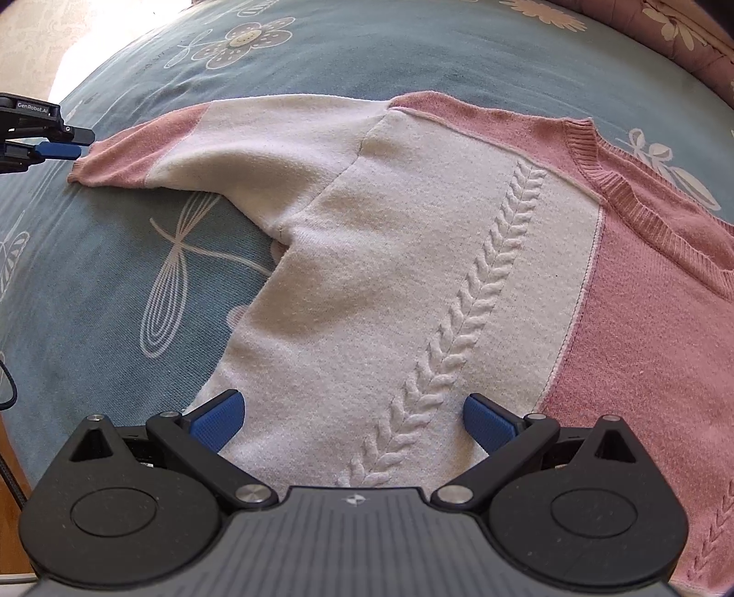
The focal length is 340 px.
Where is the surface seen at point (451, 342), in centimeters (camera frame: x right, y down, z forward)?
(4.4, 1.2, 15.7)

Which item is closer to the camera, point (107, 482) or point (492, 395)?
point (107, 482)

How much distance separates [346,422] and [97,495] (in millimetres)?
114

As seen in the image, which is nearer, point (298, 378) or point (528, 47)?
point (298, 378)

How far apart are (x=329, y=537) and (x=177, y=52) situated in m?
0.66

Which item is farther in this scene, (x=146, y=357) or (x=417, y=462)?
(x=146, y=357)

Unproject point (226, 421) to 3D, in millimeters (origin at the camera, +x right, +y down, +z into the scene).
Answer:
(-47, 38, 114)

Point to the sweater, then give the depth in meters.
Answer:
(390,276), 0.171 meters

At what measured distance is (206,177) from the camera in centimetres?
21.2

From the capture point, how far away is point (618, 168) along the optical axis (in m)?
0.19

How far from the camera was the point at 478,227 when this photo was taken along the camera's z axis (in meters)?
0.18

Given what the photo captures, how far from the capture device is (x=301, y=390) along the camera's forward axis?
158 mm

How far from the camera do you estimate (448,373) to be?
0.15 meters

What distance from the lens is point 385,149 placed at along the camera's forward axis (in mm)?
203

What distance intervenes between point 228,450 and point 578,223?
0.23m

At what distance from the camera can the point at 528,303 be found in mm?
160

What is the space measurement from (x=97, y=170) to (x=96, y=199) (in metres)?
0.05

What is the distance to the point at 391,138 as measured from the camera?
0.20 m
